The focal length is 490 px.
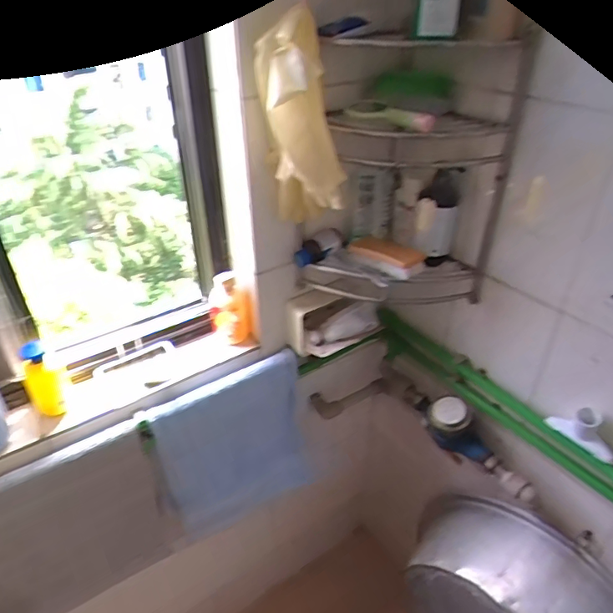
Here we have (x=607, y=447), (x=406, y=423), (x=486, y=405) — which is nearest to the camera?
(x=607, y=447)

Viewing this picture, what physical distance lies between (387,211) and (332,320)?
240 mm

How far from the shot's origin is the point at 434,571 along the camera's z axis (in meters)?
1.024

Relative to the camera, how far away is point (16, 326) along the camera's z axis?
2.470ft

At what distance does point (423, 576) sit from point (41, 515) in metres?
0.780

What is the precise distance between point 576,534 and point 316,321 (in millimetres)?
626

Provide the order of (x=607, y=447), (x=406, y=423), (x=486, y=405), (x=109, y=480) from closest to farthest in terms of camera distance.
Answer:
(x=607, y=447) < (x=109, y=480) < (x=486, y=405) < (x=406, y=423)

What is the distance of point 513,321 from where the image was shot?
0.840m

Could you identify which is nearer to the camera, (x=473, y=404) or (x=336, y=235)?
(x=336, y=235)

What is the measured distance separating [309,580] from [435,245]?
3.591 ft

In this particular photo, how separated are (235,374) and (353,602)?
0.919 meters

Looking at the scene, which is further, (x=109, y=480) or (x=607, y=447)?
(x=109, y=480)

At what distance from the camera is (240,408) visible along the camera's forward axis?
973 millimetres

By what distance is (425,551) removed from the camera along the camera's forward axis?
1.114m

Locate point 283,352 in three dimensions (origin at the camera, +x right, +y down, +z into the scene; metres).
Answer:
(-0.045, 0.090, 0.966)

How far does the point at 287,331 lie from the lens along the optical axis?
0.974 meters

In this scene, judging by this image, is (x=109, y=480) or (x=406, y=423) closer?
(x=109, y=480)

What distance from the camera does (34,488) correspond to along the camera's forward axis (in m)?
0.793

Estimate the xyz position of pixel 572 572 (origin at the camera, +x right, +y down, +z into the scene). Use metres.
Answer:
(0.485, 0.485, 0.894)

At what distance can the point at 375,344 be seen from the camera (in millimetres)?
1308

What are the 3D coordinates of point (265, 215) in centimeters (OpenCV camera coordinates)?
(-6.8, -15.2, 82.0)

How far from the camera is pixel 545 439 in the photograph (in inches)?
33.46

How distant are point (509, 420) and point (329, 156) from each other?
58.8 cm
